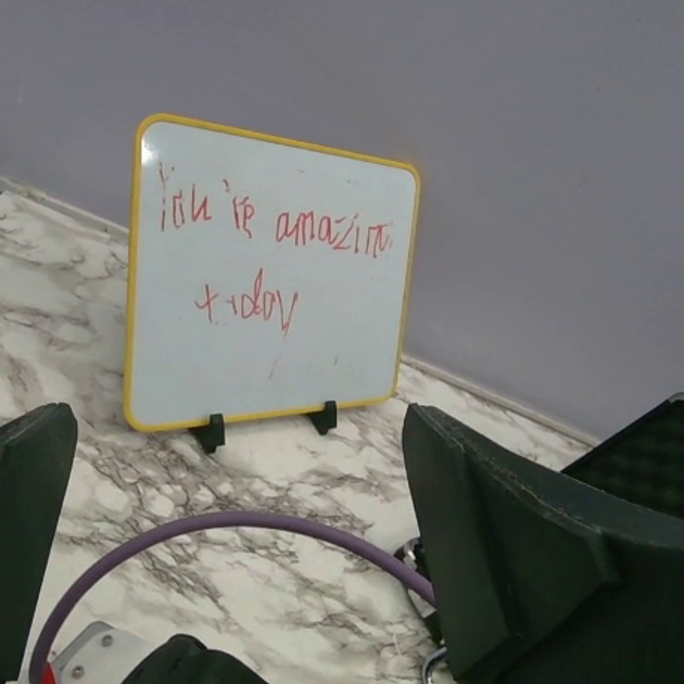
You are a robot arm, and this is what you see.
Based on this wrist cam shot, is the whiteboard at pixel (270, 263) left of where the TCP is now? (yes/no)
no
How far in front of the tool tip does the whiteboard sit along the gripper's axis, ignoring sideways offset in centimetres? Digits only.
35.5
